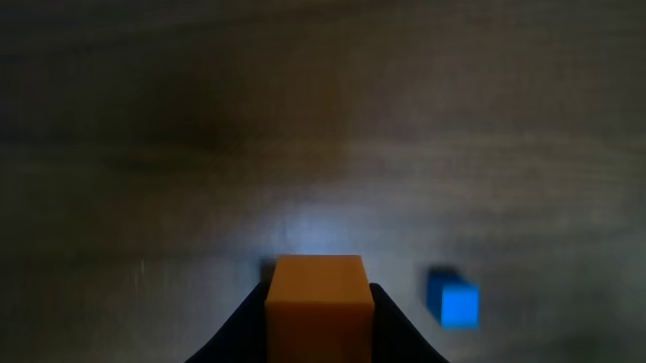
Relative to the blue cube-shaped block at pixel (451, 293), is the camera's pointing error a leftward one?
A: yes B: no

A: yes

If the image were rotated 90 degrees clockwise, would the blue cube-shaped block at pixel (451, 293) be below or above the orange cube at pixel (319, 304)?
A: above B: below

B: below

